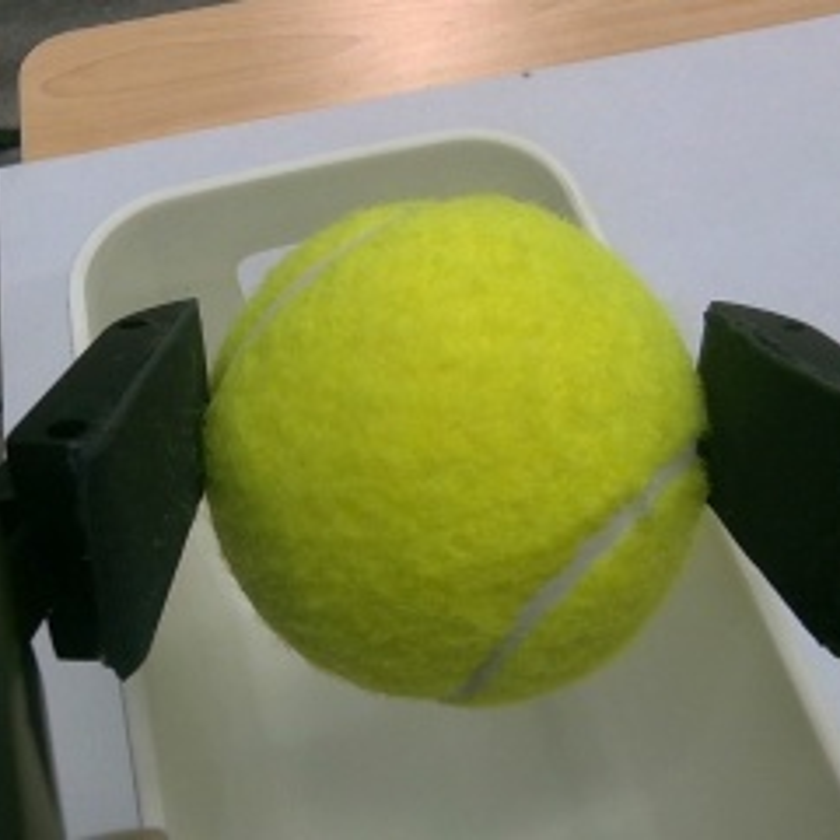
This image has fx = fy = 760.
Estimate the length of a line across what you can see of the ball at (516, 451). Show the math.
Actual span ~ 6.4 cm
Edge pixels: (208, 451), (691, 451)
Apparent span = 691 - 208 = 483 px
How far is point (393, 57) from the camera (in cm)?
33.0
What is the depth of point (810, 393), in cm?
8.5
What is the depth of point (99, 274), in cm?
14.7
